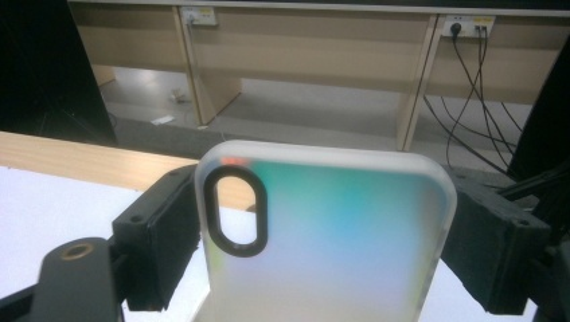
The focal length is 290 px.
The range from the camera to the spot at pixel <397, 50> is 1.32 m.
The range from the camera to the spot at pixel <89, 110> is 1.27 m.
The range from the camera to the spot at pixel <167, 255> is 0.08 m.
